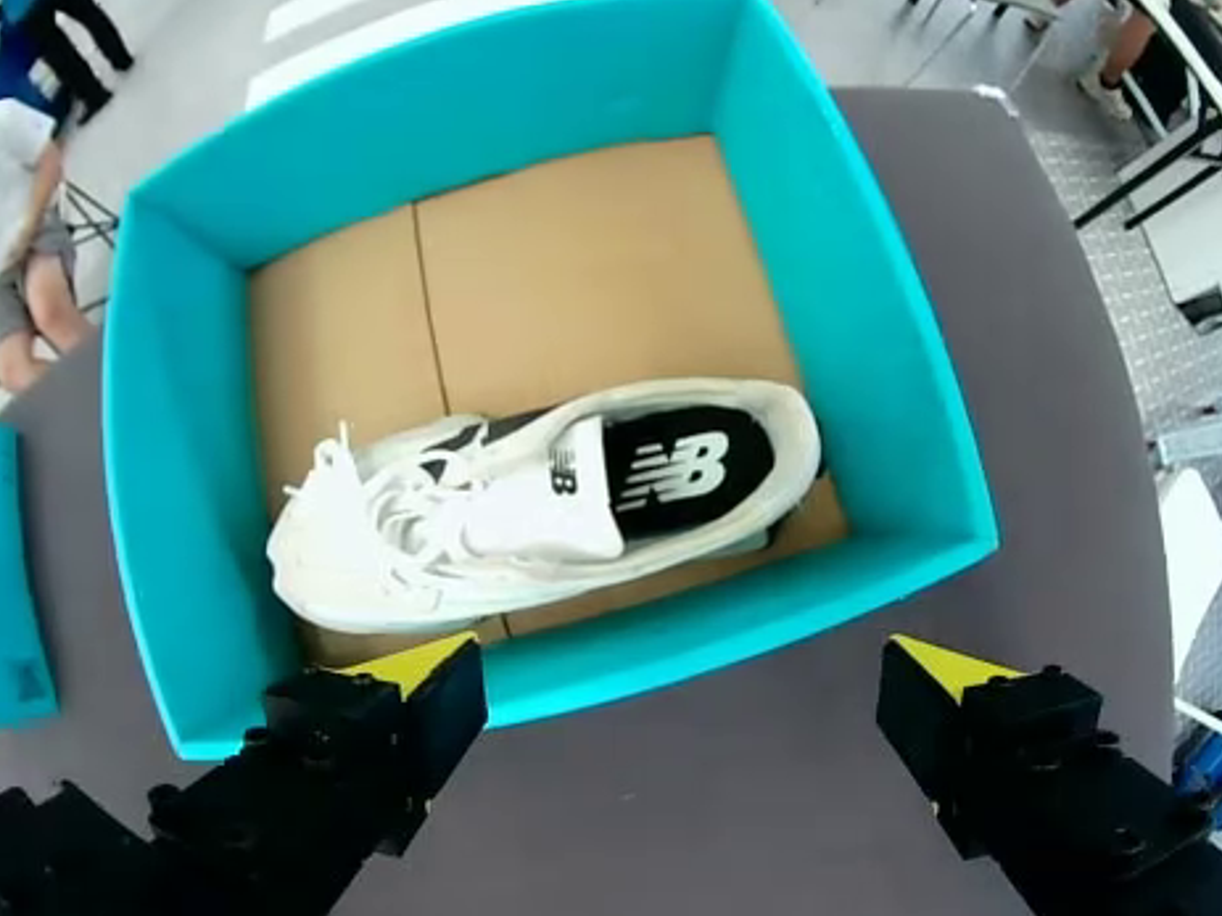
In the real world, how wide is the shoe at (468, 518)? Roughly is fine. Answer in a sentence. The shoe at (468, 518) is approximately 7 centimetres in width.
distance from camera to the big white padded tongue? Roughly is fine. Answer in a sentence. The camera is separated from the big white padded tongue by 20 centimetres.
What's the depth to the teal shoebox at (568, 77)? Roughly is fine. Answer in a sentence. The camera is separated from the teal shoebox at (568, 77) by 25 centimetres.
